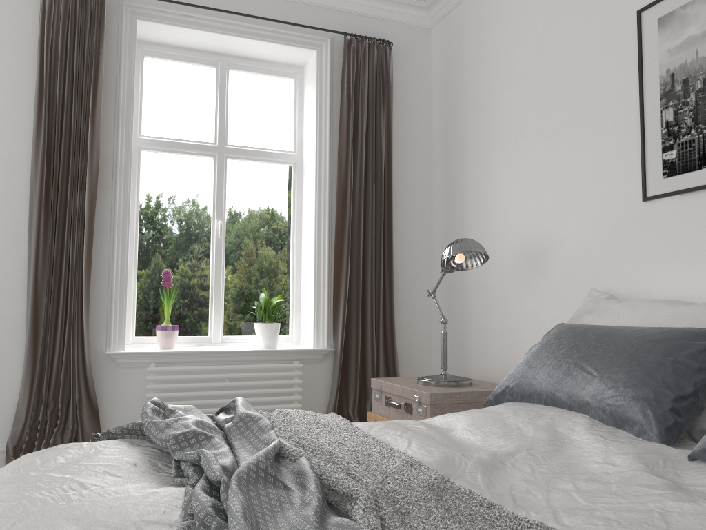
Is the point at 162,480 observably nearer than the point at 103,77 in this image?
Yes

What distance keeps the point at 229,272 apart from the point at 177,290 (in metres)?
0.42

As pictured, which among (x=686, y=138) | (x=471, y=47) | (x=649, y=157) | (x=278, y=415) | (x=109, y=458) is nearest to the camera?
(x=109, y=458)

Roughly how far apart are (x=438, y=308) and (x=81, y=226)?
1.97 metres

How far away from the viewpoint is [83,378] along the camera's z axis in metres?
3.27

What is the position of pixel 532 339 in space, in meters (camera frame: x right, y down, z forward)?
(0.93, 0.38, 3.15)

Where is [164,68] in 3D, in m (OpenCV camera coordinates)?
(-1.22, -1.27, 3.95)

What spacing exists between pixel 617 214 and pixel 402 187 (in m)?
1.72

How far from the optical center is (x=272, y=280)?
162 inches

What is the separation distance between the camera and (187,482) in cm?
129

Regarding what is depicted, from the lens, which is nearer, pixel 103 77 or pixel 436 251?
pixel 103 77

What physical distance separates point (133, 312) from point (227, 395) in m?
0.79

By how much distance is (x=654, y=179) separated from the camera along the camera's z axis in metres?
2.46

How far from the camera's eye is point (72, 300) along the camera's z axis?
3267mm

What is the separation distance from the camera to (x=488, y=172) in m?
3.57

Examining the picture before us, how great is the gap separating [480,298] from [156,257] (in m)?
2.02

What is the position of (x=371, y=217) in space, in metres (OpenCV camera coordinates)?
(0.12, -0.30, 3.89)

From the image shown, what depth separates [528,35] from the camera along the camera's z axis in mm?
3271

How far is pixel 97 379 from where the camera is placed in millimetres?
3355

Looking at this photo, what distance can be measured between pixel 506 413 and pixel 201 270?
250 cm

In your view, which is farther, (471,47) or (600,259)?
(471,47)

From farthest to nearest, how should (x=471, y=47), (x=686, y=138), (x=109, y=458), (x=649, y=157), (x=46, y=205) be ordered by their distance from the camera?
(x=471, y=47), (x=46, y=205), (x=649, y=157), (x=686, y=138), (x=109, y=458)

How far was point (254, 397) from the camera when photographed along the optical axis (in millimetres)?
3561
